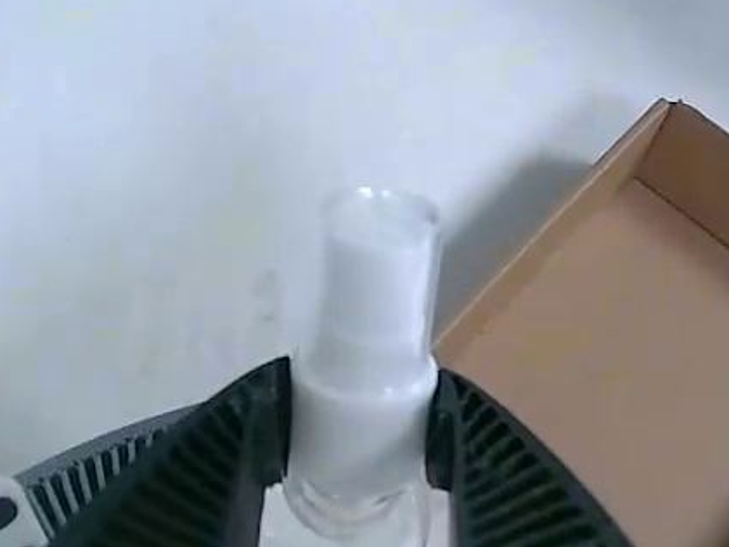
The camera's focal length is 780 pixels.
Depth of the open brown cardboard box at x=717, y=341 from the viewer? 311 mm.
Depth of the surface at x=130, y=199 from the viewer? 344 mm.
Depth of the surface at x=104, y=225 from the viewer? 339 mm.
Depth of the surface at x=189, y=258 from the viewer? 333 mm.
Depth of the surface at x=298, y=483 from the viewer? 138 mm.
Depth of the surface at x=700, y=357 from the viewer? 309 mm.
